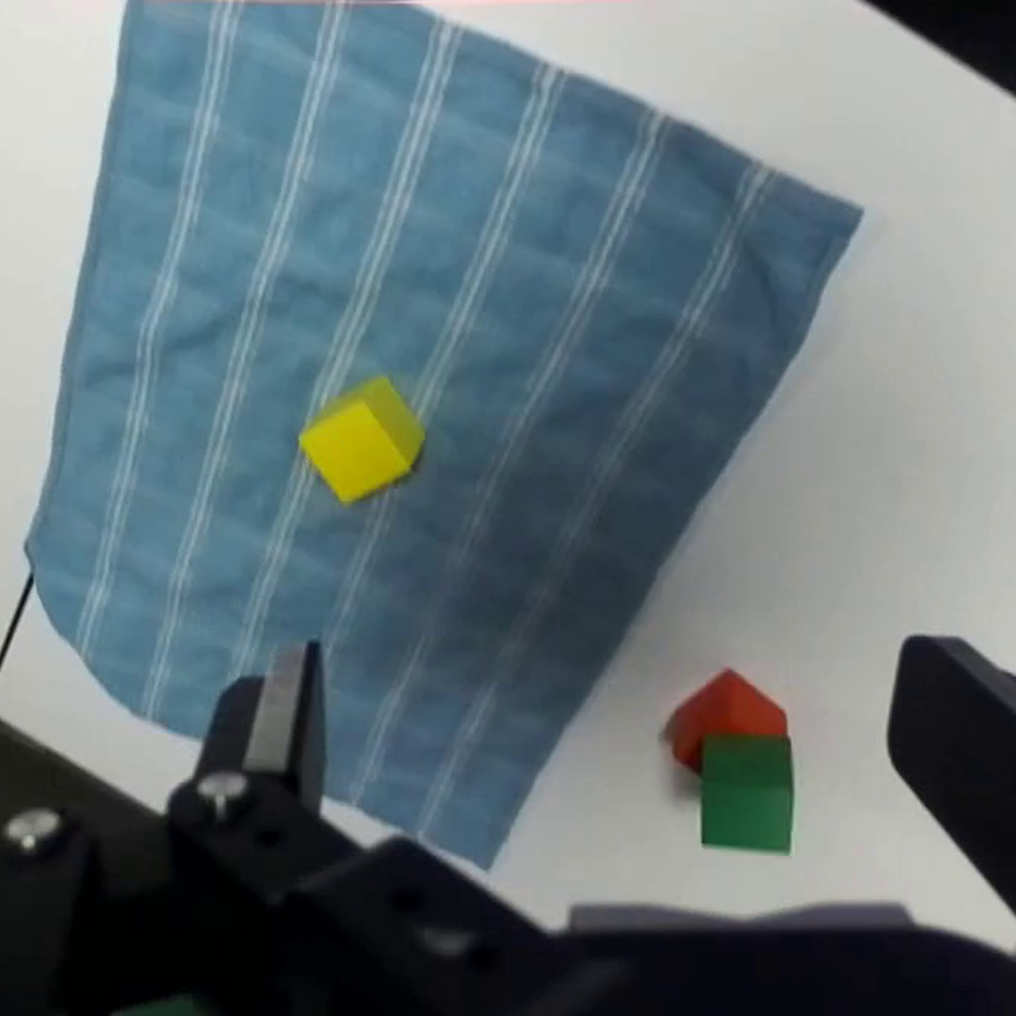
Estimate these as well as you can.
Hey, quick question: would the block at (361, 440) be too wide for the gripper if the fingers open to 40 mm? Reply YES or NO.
YES
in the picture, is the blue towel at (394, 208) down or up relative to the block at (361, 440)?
up
